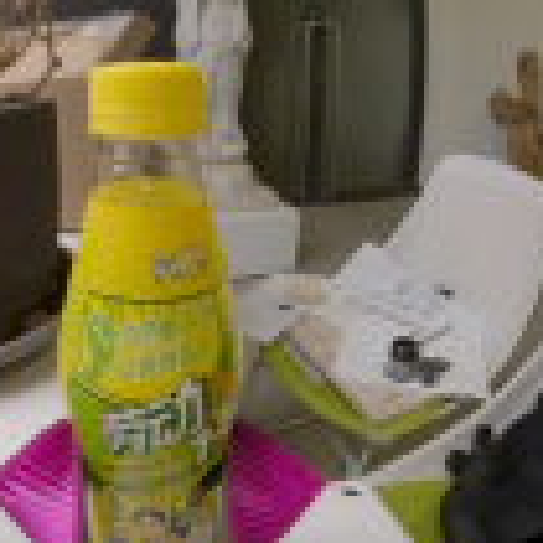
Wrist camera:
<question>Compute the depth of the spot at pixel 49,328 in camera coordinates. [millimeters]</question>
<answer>313 mm</answer>
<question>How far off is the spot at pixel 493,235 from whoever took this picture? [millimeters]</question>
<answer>926 mm</answer>
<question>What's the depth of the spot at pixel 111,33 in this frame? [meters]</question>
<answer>0.568 m</answer>
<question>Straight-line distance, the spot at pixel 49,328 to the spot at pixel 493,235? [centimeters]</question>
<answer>92.1 cm</answer>
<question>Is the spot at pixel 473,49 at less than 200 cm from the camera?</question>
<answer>nope</answer>
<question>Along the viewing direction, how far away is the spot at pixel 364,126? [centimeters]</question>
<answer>331.6 cm</answer>
